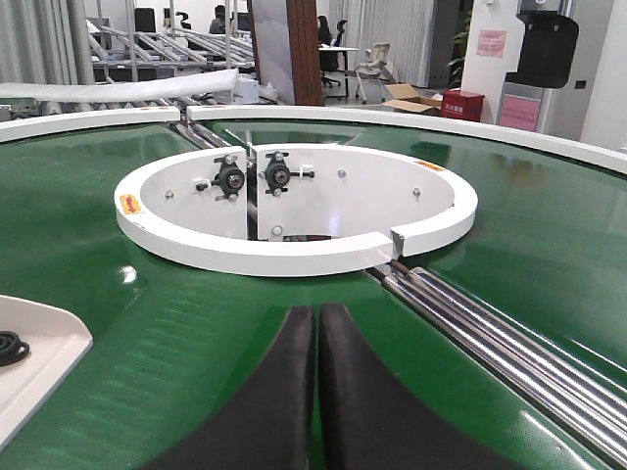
Query: What's the z-distance of the dustpan located at (39,344) from the camera? (Unit: centimetres) Number only.
Result: 49.4
Query: Which has the larger depth value, the spot at (500,223) or the spot at (70,366)?
Result: spot at (500,223)
Query: Tell me: the spot at (100,305) or the spot at (406,188), which is nearer the camera?
Result: spot at (100,305)
Query: What's the camera depth reading for the spot at (357,377)? (Unit: centimetres) Number only.
Result: 8.3
Query: What's the spatial distance between the dustpan located at (39,344) and the spot at (70,366)? (Unit: centimetres) Number only.
Result: 5.3
Query: Could you estimate how far the spot at (45,181) is from the camera? (Unit: centimetres) Number only.
Result: 96.1
Query: If you stretched a string from the spot at (406,188) straight to the spot at (500,223), how long would it be? (Unit: centimetres) Number only.
Result: 25.5
